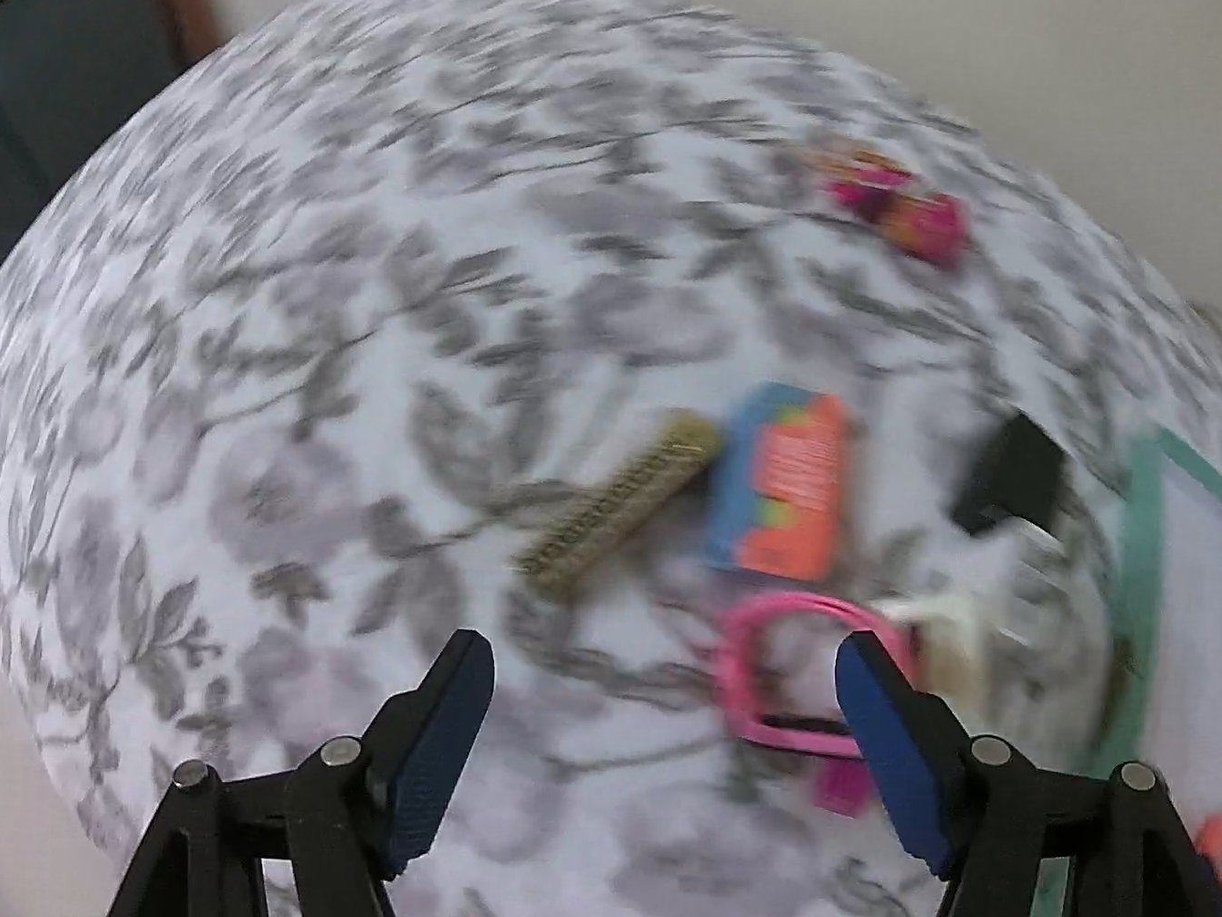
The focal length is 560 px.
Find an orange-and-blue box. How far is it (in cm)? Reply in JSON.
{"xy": [777, 485], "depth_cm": 18.6}
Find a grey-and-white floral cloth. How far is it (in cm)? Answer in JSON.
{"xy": [376, 291], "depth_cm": 22.0}
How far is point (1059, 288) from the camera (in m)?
0.268
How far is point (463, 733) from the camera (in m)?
0.093
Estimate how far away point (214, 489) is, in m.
0.183
